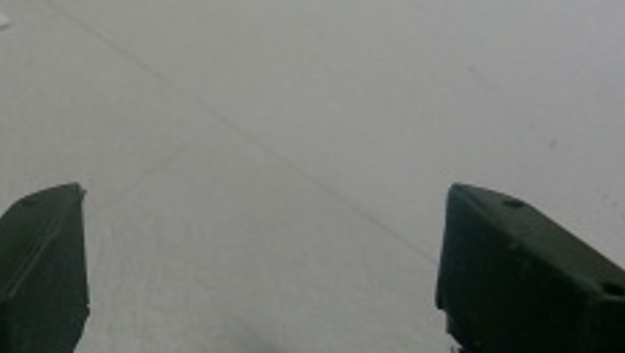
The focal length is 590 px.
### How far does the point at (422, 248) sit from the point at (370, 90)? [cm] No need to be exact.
6 centimetres.

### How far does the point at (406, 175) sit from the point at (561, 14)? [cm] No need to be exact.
13 centimetres.

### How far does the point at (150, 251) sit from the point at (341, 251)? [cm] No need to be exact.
5 centimetres.

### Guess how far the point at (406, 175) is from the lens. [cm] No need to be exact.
19 centimetres.

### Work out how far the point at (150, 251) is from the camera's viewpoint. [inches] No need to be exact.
6 inches.

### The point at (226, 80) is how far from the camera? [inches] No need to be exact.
8 inches.

